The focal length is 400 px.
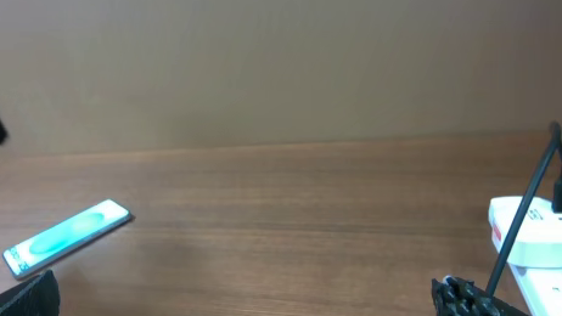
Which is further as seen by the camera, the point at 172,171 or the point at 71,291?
the point at 172,171

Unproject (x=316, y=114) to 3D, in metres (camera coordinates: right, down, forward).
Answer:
(0.054, -0.067, 0.621)

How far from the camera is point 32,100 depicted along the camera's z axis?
0.688 metres

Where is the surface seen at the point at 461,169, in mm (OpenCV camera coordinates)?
(223, 14, 509)

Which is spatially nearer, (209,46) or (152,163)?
(209,46)

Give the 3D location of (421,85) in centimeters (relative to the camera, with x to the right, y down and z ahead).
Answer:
(19.9, -10.4, 57.8)

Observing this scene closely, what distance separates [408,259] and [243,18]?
39.4 cm

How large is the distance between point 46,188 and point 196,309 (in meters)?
0.403

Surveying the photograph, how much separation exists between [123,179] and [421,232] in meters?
0.437

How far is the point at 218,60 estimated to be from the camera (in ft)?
1.979

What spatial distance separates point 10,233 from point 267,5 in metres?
0.469

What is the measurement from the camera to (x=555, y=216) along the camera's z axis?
315 millimetres

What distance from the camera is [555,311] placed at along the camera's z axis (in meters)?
0.284

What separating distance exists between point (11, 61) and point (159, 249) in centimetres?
49.7

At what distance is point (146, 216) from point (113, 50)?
0.299 meters

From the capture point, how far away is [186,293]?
365 millimetres

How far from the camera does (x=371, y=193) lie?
0.484 m

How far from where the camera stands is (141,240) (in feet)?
1.477

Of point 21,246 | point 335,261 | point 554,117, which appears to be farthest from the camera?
point 554,117

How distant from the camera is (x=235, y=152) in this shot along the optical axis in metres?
0.639

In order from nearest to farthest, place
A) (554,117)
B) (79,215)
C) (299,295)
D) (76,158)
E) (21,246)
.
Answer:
(299,295), (21,246), (79,215), (554,117), (76,158)

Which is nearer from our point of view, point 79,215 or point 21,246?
point 21,246

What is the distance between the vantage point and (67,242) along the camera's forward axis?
17.65 inches
